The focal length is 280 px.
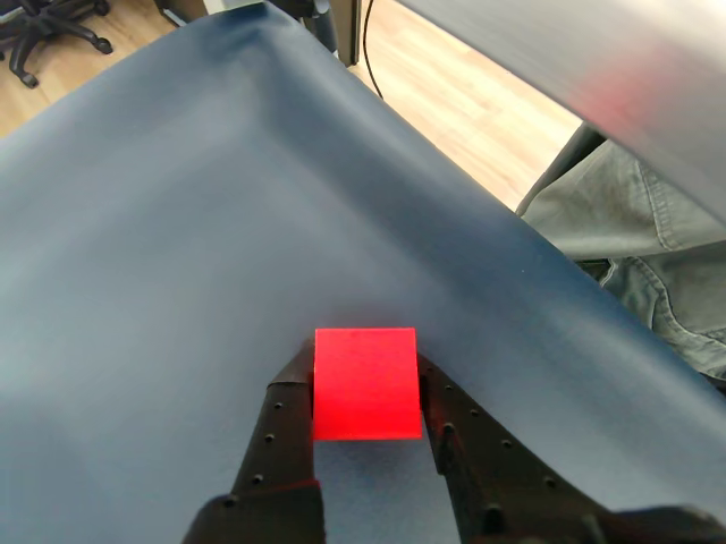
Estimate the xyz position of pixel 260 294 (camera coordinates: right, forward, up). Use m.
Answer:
(-0.047, 0.139, -0.011)

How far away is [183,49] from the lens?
0.555 feet

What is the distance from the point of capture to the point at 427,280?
140 mm

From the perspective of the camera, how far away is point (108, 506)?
117 millimetres

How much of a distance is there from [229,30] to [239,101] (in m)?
0.050

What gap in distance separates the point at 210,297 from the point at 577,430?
0.591 feet

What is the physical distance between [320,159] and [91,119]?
5.34 inches

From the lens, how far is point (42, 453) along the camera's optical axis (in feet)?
0.398

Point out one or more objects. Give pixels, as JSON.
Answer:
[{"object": "wooden floor", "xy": [478, 91]}, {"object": "red cube", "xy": [364, 383]}]

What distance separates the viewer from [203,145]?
16.0cm

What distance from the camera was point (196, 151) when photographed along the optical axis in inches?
6.24

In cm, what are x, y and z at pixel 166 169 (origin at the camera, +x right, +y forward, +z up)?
(-10.5, 15.5, 5.7)

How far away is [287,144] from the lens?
6.32 inches

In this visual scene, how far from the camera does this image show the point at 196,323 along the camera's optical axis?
0.444ft

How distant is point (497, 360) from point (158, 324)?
0.162m
